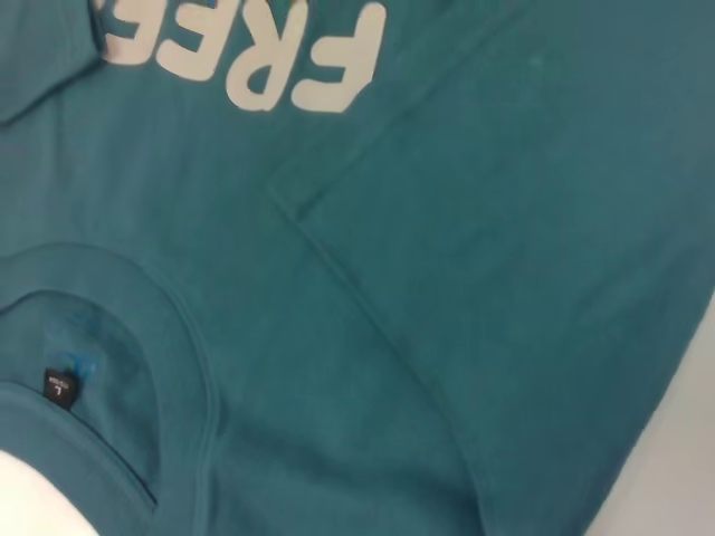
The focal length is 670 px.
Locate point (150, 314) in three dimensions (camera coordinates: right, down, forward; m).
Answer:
(-0.092, 0.019, 0.294)

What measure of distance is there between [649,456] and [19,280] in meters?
0.281

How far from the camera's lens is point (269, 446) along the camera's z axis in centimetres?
26.1

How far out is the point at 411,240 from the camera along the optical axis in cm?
25.6

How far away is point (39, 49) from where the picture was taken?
354 millimetres

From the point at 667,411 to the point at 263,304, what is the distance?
15.2 centimetres

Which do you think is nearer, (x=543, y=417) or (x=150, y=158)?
(x=543, y=417)

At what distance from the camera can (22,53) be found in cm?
35.8

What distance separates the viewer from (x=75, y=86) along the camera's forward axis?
13.37 inches

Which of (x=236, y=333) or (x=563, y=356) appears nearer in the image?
(x=563, y=356)

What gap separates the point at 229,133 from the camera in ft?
0.983

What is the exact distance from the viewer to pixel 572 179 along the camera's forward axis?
0.238 meters

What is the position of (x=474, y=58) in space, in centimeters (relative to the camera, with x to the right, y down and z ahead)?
(4.3, -8.2, 26.3)

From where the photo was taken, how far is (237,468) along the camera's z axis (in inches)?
10.39

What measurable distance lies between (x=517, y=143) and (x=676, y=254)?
0.067m

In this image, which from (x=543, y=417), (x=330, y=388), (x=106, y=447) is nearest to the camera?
(x=543, y=417)

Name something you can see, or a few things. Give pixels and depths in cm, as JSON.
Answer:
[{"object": "neck tag", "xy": [63, 389], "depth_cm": 30.3}]

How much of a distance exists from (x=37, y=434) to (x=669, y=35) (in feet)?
0.992
